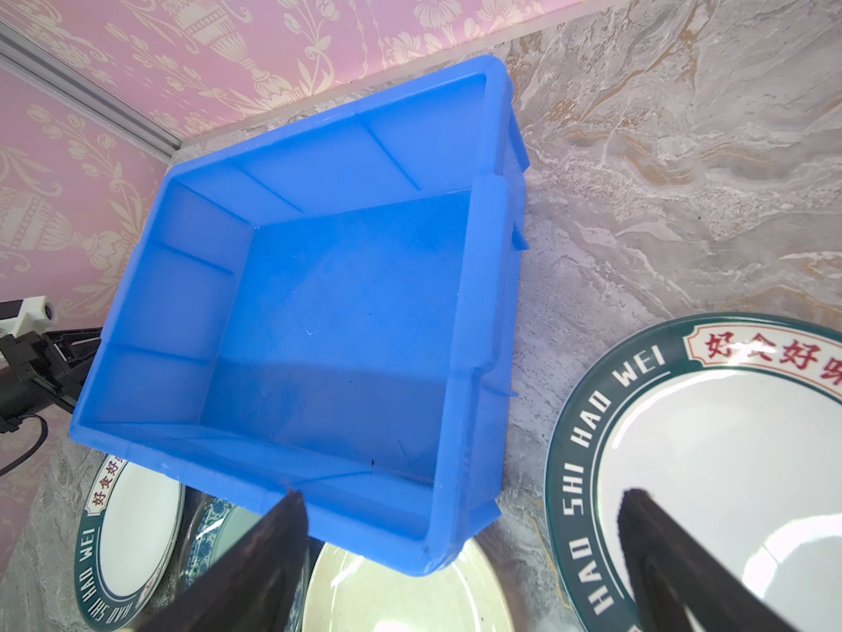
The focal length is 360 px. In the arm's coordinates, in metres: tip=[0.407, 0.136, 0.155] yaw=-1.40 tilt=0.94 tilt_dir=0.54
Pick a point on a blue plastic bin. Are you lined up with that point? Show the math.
Blue plastic bin: at (302, 361)
Going straight down, the gripper lands at: (553, 484)
Gap right in the image ≈ -0.220 m
Gap up in the image ≈ 0.091 m
Image right, in the arm's axes = (cos(yaw), sin(yaw)) = (cos(-1.40), sin(-1.40)) = (0.170, -0.985)
Image up, in the arm's axes = (-sin(yaw), cos(yaw)) = (0.985, 0.170)
Move = gap right × image right + gap up × image up = -0.220 × (0.170, -0.985) + 0.091 × (0.985, 0.170) = (0.052, 0.232) m
Goal = tip + move = (0.407, 0.136) + (0.052, 0.232) = (0.459, 0.368) m
Distance to move = √(0.052² + 0.232²) = 0.238 m
Lined up (within 0.02 m)? 0.238 ≥ 0.02, so no
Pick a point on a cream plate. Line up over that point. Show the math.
Cream plate: at (361, 598)
Going straight down, the gripper lands at: (553, 484)
Gap right in the image ≈ -0.144 m
Gap up in the image ≈ -0.071 m
Image right, in the arm's axes = (cos(yaw), sin(yaw)) = (cos(-1.40), sin(-1.40)) = (0.170, -0.985)
Image up, in the arm's axes = (-sin(yaw), cos(yaw)) = (0.985, 0.170)
Move = gap right × image right + gap up × image up = -0.144 × (0.170, -0.985) + (-0.071) × (0.985, 0.170) = (-0.094, 0.130) m
Goal = tip + move = (0.407, 0.136) + (-0.094, 0.130) = (0.313, 0.266) m
Distance to move = √((-0.094)² + 0.130²) = 0.160 m
Lined up before moving (within 0.02 m)? 0.160 ≥ 0.02, so no
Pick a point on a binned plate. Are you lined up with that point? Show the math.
Binned plate: at (793, 444)
Going straight down, the gripper lands at: (553, 484)
Gap right in the image ≈ 0.113 m
Gap up in the image ≈ 0.018 m
Image right, in the arm's axes = (cos(yaw), sin(yaw)) = (cos(-1.40), sin(-1.40)) = (0.170, -0.985)
Image up, in the arm's axes = (-sin(yaw), cos(yaw)) = (0.985, 0.170)
Move = gap right × image right + gap up × image up = 0.113 × (0.170, -0.985) + 0.018 × (0.985, 0.170) = (0.037, -0.108) m
Goal = tip + move = (0.407, 0.136) + (0.037, -0.108) = (0.444, 0.028) m
Distance to move = √(0.037² + (-0.108)²) = 0.114 m
Lined up (within 0.02 m)? 0.114 ≥ 0.02, so no
